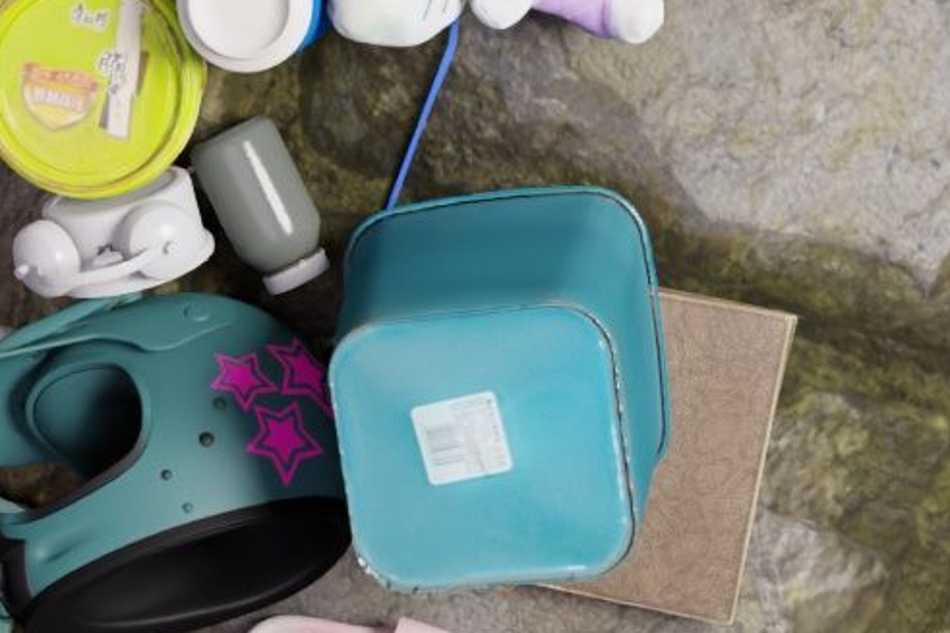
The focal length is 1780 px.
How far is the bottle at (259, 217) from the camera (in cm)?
114.2
